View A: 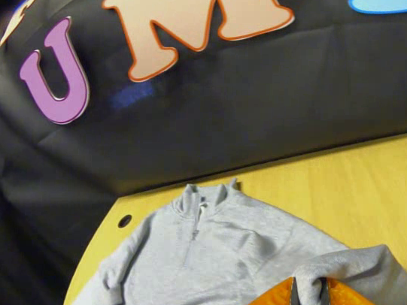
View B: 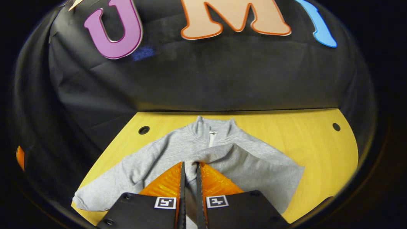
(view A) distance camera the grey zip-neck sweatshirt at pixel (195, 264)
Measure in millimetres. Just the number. 410
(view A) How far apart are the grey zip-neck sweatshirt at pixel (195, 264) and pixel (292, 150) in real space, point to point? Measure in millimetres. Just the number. 363
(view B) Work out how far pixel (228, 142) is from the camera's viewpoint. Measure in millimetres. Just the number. 381
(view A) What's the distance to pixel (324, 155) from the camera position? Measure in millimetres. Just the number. 519
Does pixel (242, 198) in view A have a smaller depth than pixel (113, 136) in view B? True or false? true
